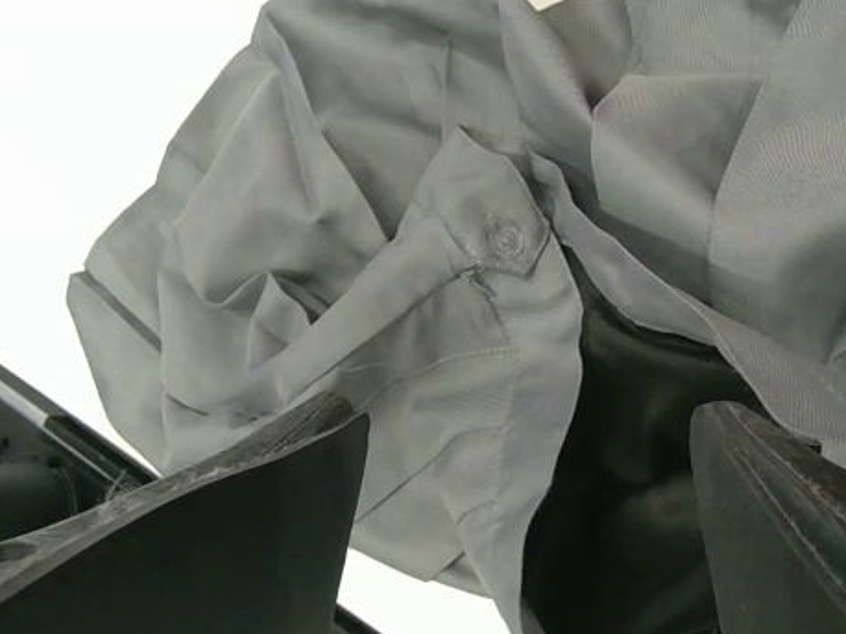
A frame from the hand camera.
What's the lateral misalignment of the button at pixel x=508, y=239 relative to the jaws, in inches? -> 0.4 in left
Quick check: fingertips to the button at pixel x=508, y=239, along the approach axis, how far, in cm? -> 16.7 cm
